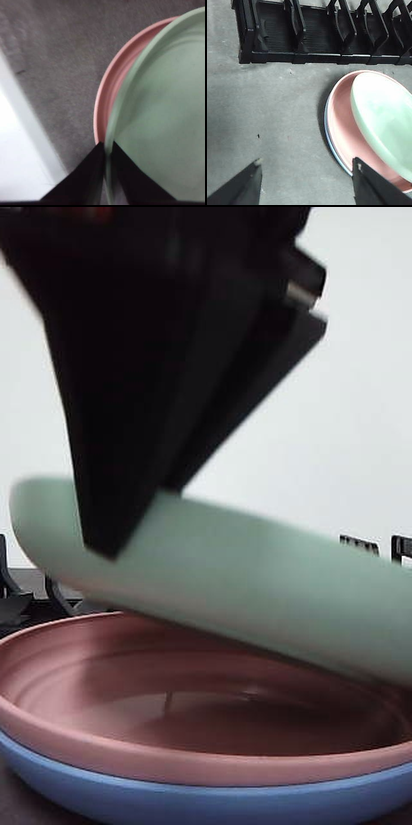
Q: The black slotted plastic plate rack @ 340,27 — how much sideways and how much up or down to line up in inches? Count right and up as positive.
A: [2.3, 1.5]
Q: I need the approach-axis distance from the fingertips to the black slotted plastic plate rack @ 340,27. Report lengths in inches.
A: 14.8
